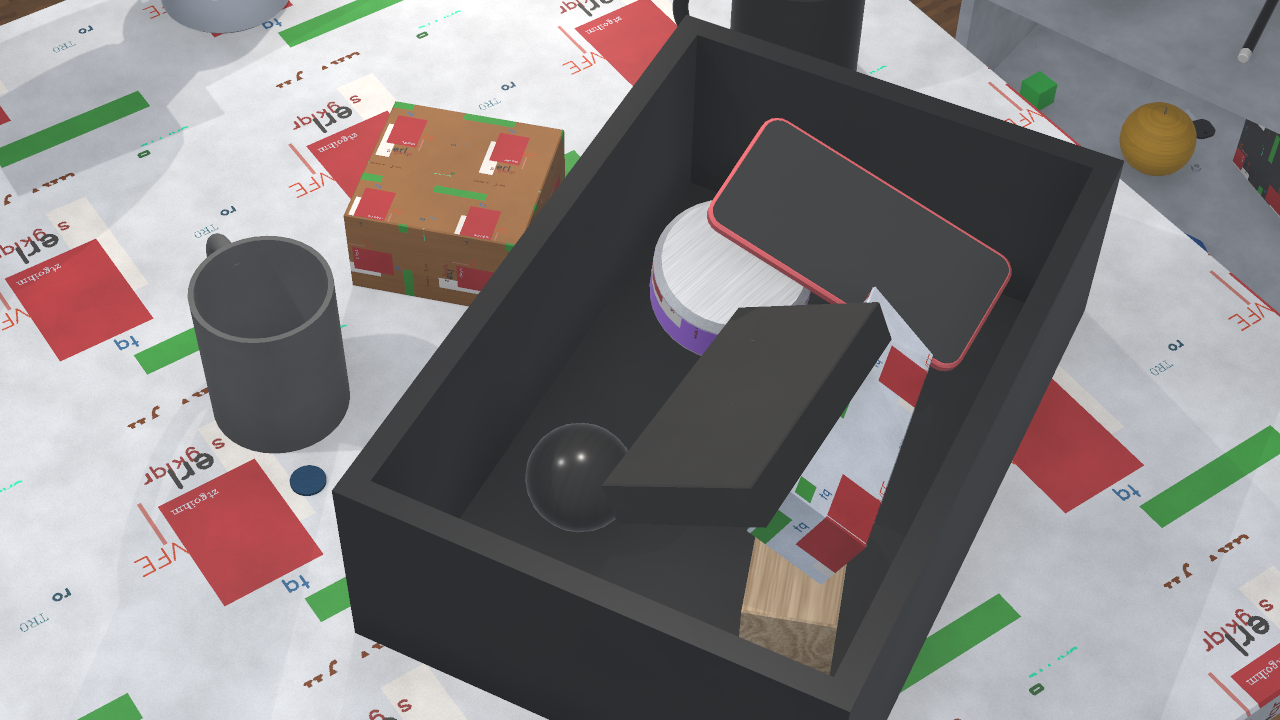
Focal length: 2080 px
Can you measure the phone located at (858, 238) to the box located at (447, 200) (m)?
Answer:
0.24 meters
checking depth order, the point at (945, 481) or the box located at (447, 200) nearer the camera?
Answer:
The point at (945, 481)
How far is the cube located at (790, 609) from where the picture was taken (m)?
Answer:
1.01 meters
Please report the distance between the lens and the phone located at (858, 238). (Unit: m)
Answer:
1.09 meters
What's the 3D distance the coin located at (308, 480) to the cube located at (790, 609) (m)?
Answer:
0.28 meters
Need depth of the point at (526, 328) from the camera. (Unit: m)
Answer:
1.09 meters
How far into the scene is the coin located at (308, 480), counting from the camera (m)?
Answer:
1.12 meters
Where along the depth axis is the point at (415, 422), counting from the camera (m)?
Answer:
0.99 meters
